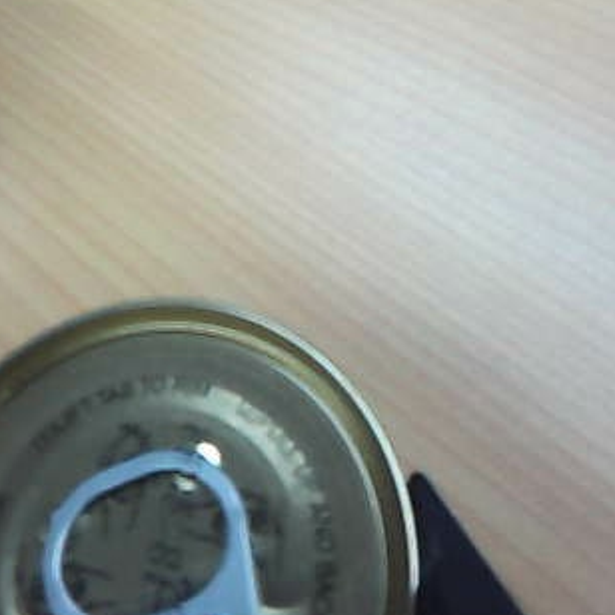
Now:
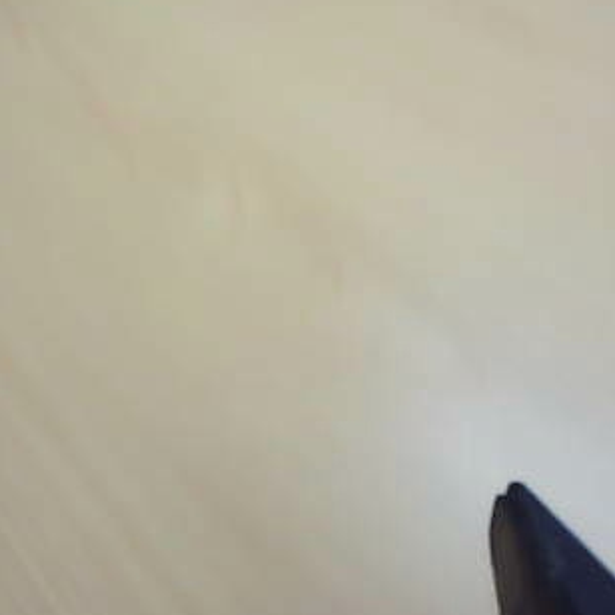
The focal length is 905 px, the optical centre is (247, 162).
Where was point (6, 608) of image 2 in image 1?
out of view
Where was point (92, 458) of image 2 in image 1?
out of view
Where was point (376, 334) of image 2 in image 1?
out of view
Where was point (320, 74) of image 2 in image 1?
out of view
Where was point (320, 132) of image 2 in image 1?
out of view
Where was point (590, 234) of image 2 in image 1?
out of view
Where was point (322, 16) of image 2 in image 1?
out of view
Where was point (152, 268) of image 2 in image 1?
out of view
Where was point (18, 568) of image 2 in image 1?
out of view
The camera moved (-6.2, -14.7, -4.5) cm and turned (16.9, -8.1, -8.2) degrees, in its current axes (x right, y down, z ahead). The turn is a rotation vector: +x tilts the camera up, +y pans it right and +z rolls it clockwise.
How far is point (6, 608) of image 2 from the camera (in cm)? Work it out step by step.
Same point in image 1: out of view, so can't triangulate
Estimated depth: about 29.5 cm
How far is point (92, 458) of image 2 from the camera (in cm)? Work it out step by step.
Same point in image 1: out of view, so can't triangulate
Estimated depth: about 33.2 cm
